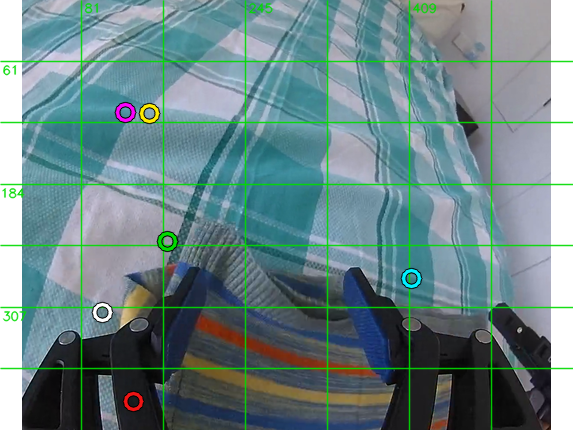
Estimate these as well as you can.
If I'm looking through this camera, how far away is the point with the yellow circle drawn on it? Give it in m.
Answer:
0.184 m
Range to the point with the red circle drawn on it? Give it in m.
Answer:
0.042 m
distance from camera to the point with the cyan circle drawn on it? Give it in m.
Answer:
0.254 m
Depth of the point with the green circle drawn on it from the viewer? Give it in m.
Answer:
0.161 m
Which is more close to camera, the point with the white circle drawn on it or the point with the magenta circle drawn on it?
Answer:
the point with the white circle drawn on it
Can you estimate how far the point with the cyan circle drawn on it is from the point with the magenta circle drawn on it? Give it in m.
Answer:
0.315 m
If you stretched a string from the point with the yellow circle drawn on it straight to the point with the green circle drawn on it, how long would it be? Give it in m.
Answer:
0.109 m
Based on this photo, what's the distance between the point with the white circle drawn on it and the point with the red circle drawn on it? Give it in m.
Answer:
0.112 m
